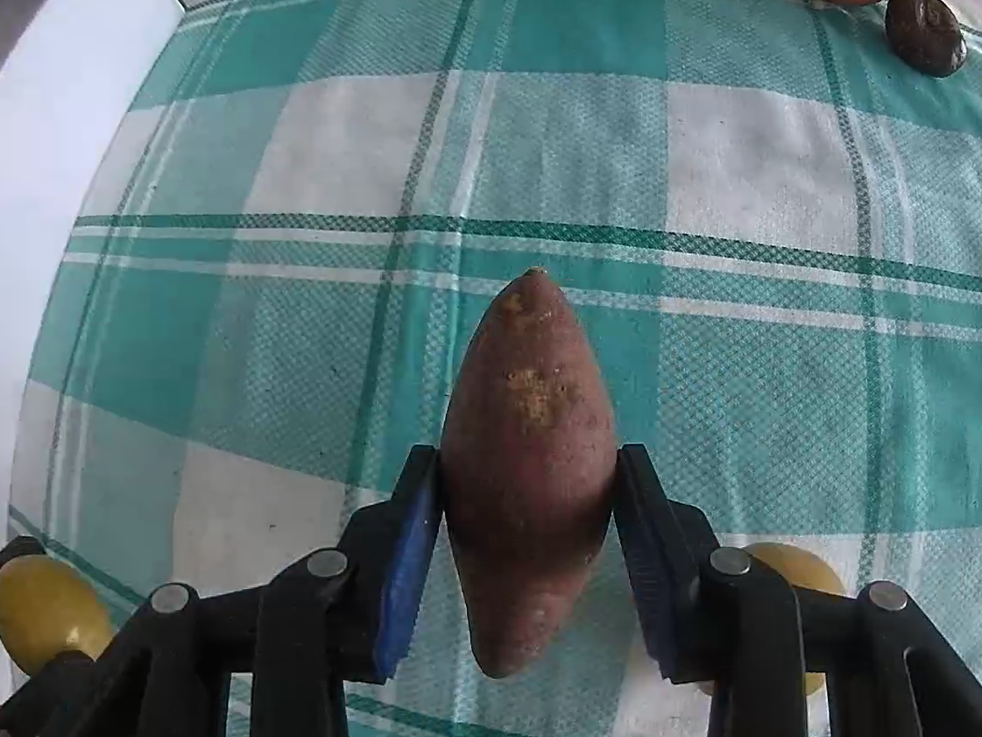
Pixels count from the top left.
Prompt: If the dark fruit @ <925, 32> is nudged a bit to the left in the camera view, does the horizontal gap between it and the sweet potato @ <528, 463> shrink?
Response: yes

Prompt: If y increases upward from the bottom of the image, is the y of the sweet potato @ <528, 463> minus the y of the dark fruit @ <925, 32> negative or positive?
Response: negative

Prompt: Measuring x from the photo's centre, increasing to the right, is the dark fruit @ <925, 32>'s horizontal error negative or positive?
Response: positive

